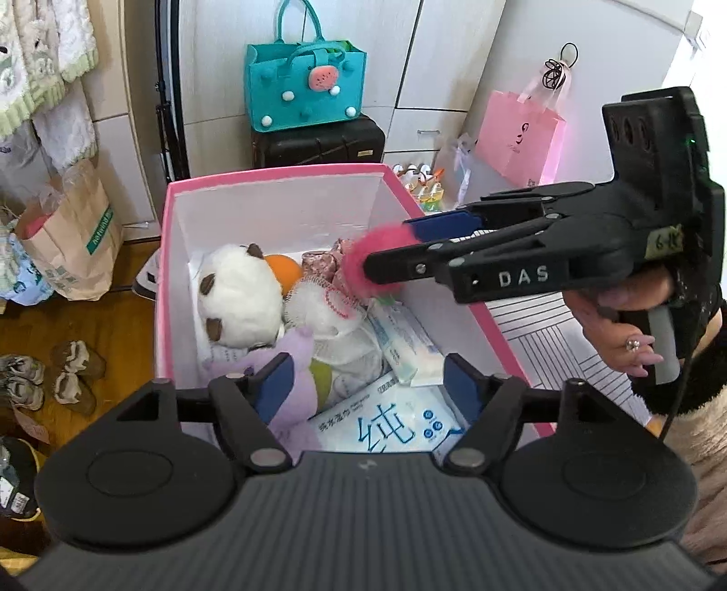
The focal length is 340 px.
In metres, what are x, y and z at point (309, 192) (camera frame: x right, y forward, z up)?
(-0.052, 0.305, 0.081)

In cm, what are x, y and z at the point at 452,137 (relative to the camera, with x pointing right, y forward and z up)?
(35.2, 126.4, 57.9)

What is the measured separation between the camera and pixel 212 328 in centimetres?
24.1

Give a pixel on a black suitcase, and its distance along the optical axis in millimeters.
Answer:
[318, 141], 805 millimeters

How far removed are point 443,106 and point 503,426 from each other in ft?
4.21

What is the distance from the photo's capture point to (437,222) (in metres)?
0.22

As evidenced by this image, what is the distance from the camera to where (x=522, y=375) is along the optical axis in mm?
192

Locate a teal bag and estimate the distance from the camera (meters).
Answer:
(305, 87), 0.707 meters

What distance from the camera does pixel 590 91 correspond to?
0.69m

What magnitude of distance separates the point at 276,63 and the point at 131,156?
0.62m

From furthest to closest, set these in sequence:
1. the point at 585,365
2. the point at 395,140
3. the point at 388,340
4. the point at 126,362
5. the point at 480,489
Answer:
the point at 395,140, the point at 126,362, the point at 585,365, the point at 388,340, the point at 480,489

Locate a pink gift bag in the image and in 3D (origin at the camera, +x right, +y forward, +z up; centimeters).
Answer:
(518, 137), at (48.2, 92.3, 45.1)

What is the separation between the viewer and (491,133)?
1011 millimetres

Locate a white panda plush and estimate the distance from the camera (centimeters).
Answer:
(236, 291), 23.9 centimeters

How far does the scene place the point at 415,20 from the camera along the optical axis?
0.81 m

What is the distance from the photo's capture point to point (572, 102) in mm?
762

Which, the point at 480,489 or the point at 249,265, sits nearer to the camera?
the point at 480,489

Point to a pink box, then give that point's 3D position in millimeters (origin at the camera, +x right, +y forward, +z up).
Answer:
(282, 175), at (-73, 281, 92)

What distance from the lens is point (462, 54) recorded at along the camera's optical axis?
3.158 ft

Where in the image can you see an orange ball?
(282, 271)

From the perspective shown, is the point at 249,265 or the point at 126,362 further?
the point at 126,362

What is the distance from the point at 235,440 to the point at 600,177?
1.02 metres

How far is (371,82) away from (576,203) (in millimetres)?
984
